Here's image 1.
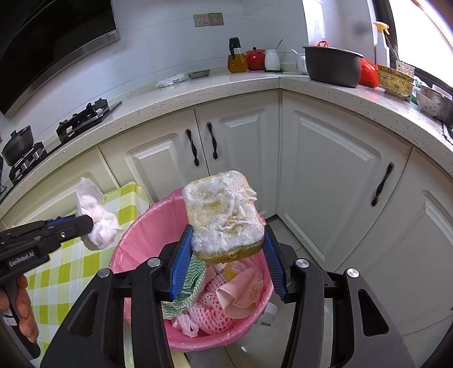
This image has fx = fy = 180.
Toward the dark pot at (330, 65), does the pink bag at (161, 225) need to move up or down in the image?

up

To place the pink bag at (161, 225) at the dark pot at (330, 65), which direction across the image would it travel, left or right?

right

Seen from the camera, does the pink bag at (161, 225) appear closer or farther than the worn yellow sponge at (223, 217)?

farther

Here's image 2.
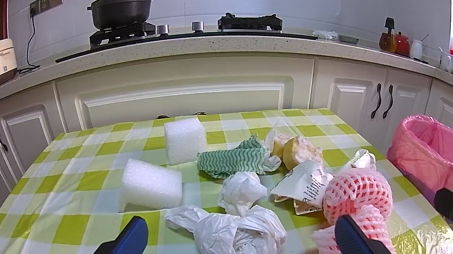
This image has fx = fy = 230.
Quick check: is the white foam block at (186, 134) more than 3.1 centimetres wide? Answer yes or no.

Yes.

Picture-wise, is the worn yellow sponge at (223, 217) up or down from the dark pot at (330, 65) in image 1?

down

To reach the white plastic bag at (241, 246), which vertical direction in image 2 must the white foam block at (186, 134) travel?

down

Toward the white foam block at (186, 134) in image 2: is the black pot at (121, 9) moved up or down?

down

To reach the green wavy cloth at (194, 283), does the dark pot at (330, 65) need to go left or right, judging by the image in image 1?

left

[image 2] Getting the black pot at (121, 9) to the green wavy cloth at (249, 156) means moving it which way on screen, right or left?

right

